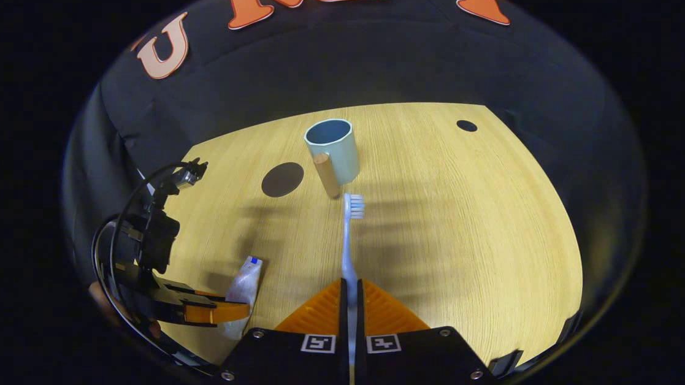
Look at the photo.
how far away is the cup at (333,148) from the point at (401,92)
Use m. Around 0.335m.
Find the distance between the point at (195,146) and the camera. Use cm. The camera is 64.8cm from the point at (195,146).
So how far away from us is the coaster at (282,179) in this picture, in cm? It's roughly 38.3cm from the lens.
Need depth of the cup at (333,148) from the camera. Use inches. Estimated at 10.9in.
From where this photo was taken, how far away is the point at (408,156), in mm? Somewhere near 349mm.
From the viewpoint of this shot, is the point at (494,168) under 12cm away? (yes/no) No
